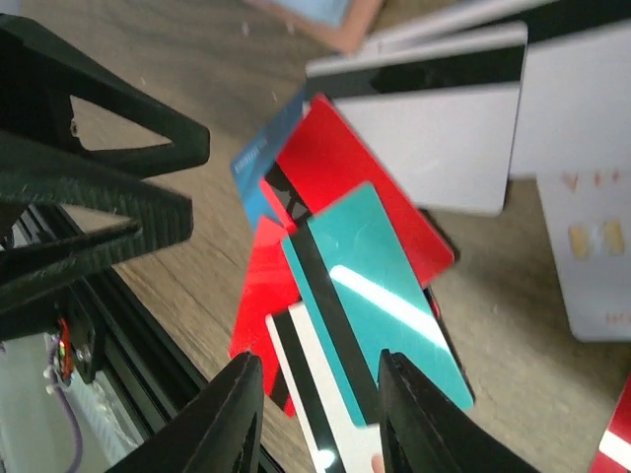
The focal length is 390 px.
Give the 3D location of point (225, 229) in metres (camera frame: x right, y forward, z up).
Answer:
(-0.048, 0.211, 0.004)

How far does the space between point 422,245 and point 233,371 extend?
0.262 feet

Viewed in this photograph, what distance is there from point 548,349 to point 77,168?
0.461ft

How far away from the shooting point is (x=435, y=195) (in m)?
0.129

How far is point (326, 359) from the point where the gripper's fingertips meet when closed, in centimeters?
7.2

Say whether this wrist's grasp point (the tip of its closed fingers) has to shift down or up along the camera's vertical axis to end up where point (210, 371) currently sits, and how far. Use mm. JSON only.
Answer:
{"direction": "down", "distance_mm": 48}

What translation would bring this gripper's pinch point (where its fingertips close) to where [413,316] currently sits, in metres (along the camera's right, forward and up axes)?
(0.034, 0.041, 0.006)

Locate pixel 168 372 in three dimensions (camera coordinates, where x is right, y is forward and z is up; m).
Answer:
(-0.107, 0.281, -0.100)

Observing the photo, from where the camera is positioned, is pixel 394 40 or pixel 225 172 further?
pixel 225 172

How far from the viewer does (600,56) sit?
0.098 metres

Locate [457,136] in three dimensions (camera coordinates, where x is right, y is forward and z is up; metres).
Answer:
(0.046, 0.123, 0.032)

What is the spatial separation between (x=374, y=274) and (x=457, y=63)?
0.253ft

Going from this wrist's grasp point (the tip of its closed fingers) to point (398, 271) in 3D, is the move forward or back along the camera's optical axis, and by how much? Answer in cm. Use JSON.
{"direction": "forward", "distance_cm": 4.4}

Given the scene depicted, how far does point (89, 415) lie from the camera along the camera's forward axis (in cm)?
36.7

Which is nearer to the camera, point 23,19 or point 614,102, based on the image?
point 614,102

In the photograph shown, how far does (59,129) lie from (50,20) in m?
0.331

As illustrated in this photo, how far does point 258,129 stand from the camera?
188 millimetres

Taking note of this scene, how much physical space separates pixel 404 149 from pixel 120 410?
321 millimetres

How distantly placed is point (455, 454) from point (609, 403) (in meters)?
0.079

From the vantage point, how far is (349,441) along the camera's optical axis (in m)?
0.161

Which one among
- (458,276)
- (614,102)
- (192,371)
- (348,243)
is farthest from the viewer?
(192,371)

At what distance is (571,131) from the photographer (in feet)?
0.337

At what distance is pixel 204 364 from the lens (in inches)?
9.25

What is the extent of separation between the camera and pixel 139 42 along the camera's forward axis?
0.263 meters

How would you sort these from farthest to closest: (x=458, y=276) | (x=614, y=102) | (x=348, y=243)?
(x=348, y=243) > (x=458, y=276) > (x=614, y=102)

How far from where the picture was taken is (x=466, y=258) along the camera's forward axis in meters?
0.125

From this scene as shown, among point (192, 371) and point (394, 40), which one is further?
point (192, 371)
